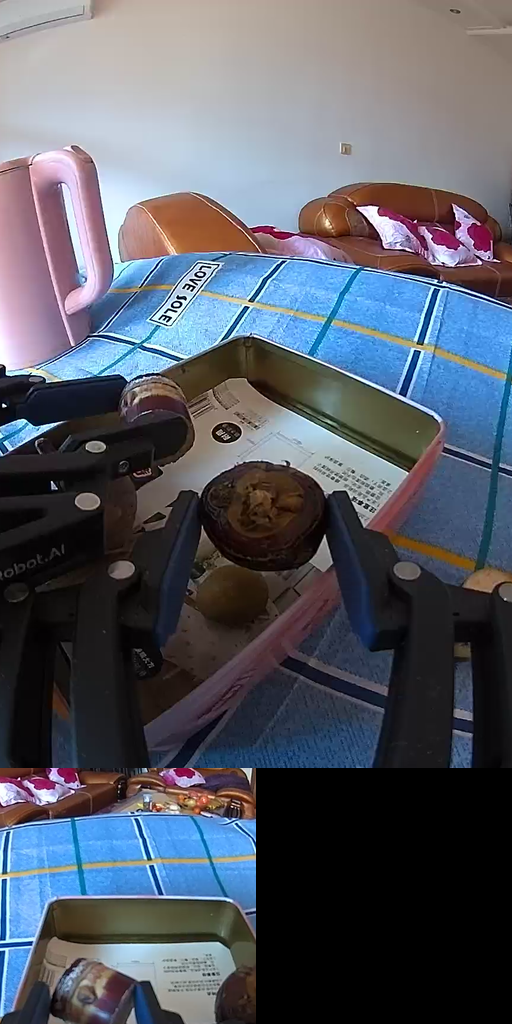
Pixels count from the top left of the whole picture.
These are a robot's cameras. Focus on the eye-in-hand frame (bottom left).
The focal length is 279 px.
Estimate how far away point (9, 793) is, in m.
1.91
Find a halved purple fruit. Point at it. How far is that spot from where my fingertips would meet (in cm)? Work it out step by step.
Where the fingertips would meet: pixel (90, 992), depth: about 13.1 cm
Halved purple fruit: pixel (92, 1002), depth: about 11.0 cm
Ahead = object depth - fingertip depth = 11.0 - 13.1 = -2.1 cm
Right of the fingertips: about 0.1 cm
Down from the fingertips: about -0.1 cm
Distance = sqrt(ahead^2 + right^2 + down^2) = sqrt((-2.1)^2 + 0.1^2 + (-0.1)^2) = 2.1 cm
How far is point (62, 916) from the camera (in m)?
0.22
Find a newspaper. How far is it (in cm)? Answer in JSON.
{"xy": [186, 972], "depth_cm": 20.4}
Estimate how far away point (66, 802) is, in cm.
225.9
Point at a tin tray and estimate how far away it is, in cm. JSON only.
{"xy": [236, 927], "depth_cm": 19.8}
